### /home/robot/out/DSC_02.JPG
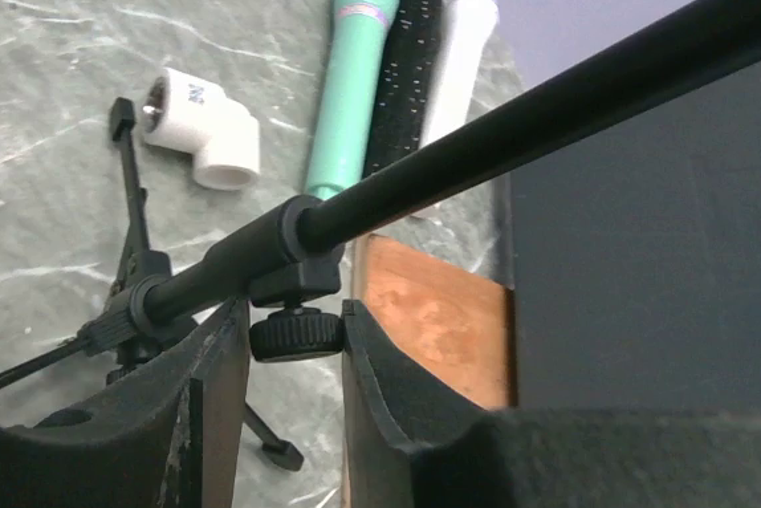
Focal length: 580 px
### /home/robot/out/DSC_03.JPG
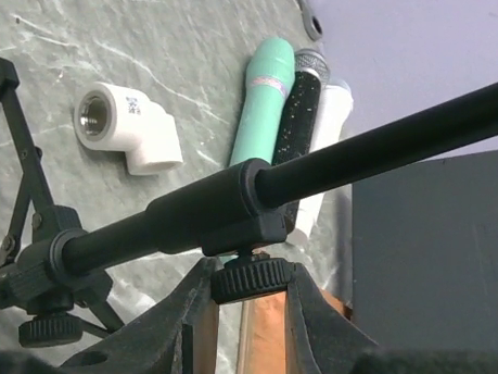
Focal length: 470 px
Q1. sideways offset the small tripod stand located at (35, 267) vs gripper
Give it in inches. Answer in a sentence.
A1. The side-to-side move that centers the gripper on the small tripod stand located at (35, 267) is 3.1 inches to the left.

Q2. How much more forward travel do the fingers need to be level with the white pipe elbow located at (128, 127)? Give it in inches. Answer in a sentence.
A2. Projected onto the approach axis, the distance from the fingertips to the white pipe elbow located at (128, 127) comes to 4.8 inches.

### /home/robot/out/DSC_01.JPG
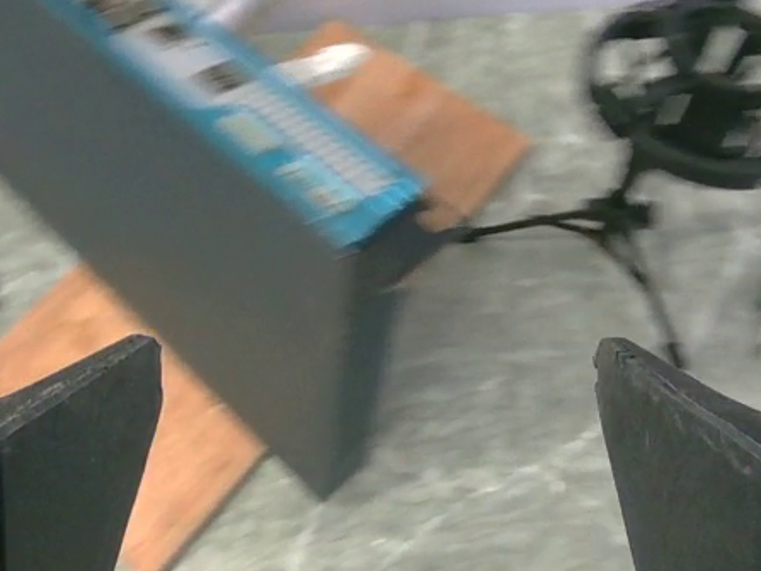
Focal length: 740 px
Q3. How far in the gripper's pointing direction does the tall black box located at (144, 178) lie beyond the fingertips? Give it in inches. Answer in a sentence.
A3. Only counting the approach direction, the tall black box located at (144, 178) is forward of the fingertip plane by 7.1 inches.

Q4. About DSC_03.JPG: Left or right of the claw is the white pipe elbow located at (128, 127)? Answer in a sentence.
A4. Aligning the TCP with the white pipe elbow located at (128, 127) requires a shift to the left.

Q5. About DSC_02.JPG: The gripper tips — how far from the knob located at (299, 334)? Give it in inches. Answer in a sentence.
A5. The knob located at (299, 334) is located 0.7 inches from the end effector's fingertips.

